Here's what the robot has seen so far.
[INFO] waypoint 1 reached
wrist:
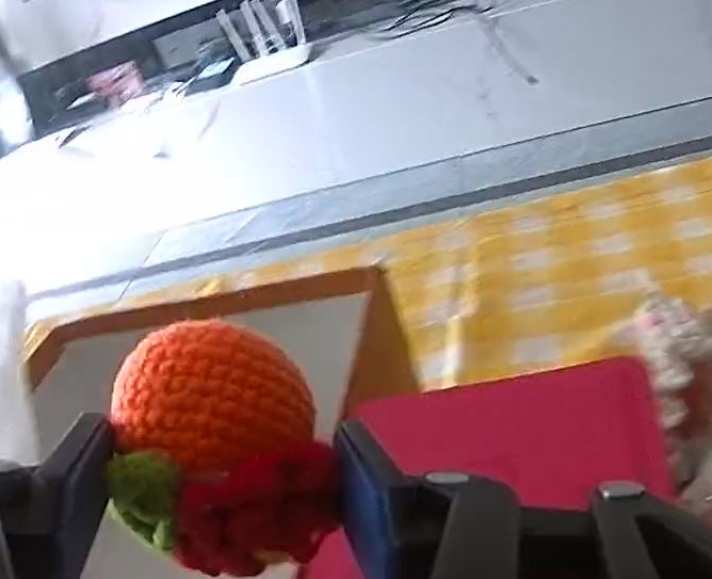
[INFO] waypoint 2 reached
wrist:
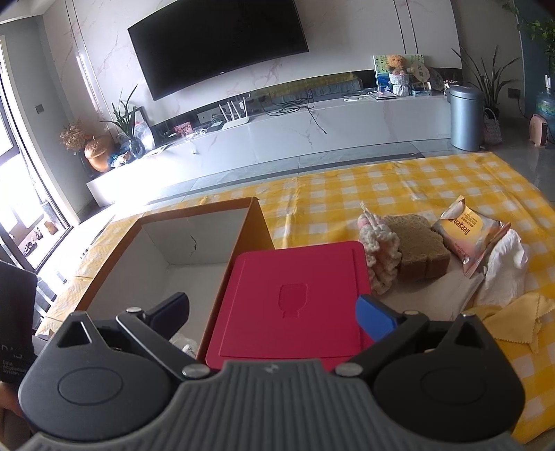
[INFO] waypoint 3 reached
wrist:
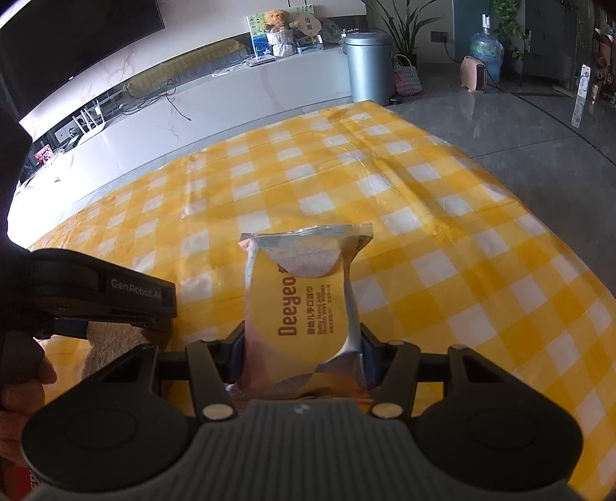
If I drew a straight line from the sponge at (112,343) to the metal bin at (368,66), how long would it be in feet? 4.9 feet.
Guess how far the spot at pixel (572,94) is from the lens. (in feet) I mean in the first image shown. 5.6 feet.
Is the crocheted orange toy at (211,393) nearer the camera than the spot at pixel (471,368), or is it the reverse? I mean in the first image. The crocheted orange toy at (211,393).
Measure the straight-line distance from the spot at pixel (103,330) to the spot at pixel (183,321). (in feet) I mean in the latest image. 0.2 feet.
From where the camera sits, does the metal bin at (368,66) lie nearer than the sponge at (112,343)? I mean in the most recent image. No.
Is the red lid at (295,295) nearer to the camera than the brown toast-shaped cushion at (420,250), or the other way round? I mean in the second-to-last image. The red lid.
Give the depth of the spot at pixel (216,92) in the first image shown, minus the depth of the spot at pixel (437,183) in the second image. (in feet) 4.5 feet.
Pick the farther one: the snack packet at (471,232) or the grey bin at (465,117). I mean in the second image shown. The grey bin.
